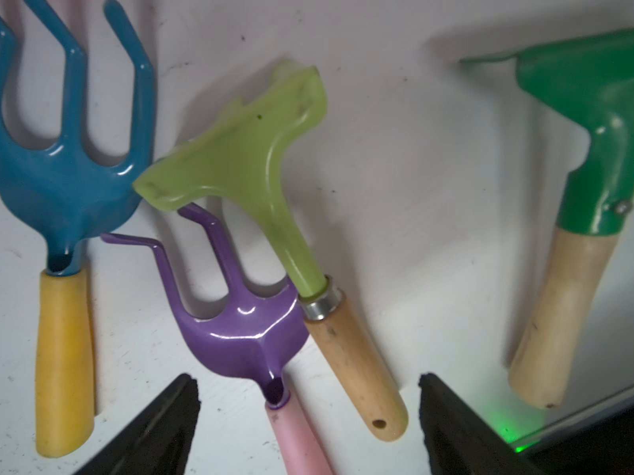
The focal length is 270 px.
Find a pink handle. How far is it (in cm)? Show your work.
Pixel: (301, 451)
Edge pixels: (279, 446), (313, 431)
Apparent size = √((313 - 279)² + (446 - 431)²) = 37 px
Real size ≈ 2.0 cm
Distance from the camera = focal length · real size / apparent size = 270 · 2.0 / 37 = 14.6 cm
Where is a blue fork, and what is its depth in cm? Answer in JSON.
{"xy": [74, 198], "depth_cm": 12.6}
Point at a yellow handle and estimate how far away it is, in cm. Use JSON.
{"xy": [63, 343], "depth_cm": 13.3}
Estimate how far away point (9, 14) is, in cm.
11.4
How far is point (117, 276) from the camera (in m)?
0.14
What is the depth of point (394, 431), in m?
0.13
